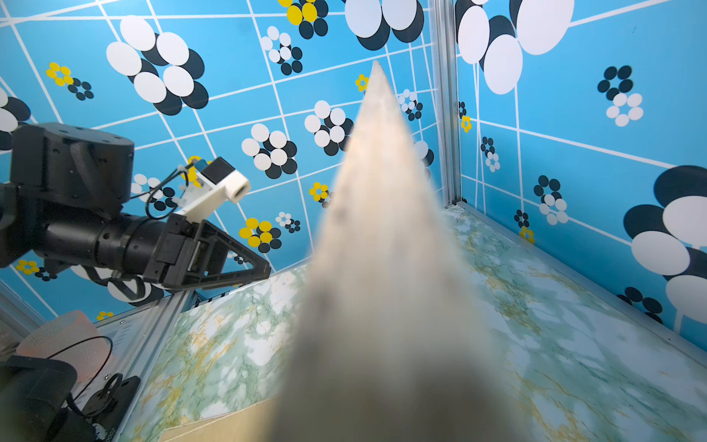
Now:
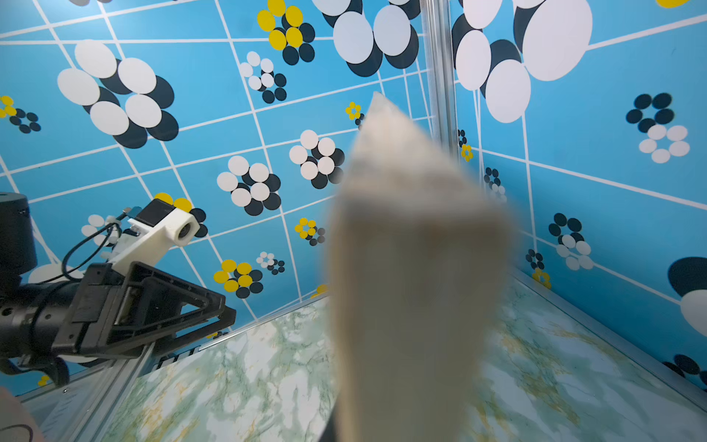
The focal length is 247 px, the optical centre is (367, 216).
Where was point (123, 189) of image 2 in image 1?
[162, 152]
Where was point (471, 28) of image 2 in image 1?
[472, 3]
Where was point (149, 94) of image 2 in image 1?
[183, 66]
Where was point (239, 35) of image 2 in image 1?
[261, 11]
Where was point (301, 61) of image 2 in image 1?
[315, 35]
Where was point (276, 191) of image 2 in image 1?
[293, 157]
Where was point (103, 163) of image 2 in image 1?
[145, 128]
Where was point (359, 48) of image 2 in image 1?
[368, 23]
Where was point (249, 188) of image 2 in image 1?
[269, 153]
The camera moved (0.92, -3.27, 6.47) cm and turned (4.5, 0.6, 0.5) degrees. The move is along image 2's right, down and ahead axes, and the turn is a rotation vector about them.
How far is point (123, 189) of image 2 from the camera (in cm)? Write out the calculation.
In image 1: (162, 152)
Lens distortion: small
With the camera's turn undone = (162, 152) rotated by (-4.5, -0.6, -0.5) degrees = (161, 174)
Parallax in x = 161 - 123 = 38 px
Pixels from centre = 161 - 367 = -206 px
Depth = (focal length · move right - pixels from centre · move ahead) / parallax = (247 · 0.92 - (-206) · 6.47) / 38 = (227.24 - (-1332.82)) / 38 = 1560.06 / 38 = 41.1 cm
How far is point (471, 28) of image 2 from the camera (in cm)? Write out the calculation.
In image 1: (472, 3)
Lens distortion: small, but non-square pixels can throw off triangulation
Depth ≈ 42.6 cm
